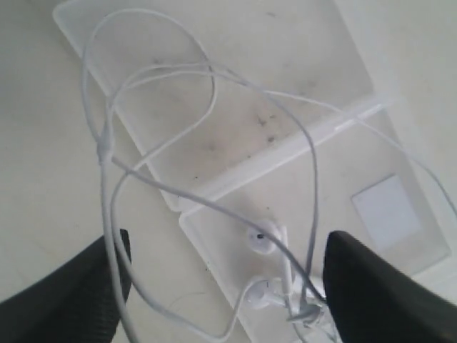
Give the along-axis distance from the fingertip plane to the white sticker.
approx. 5.3 cm

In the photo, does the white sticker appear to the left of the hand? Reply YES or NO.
NO

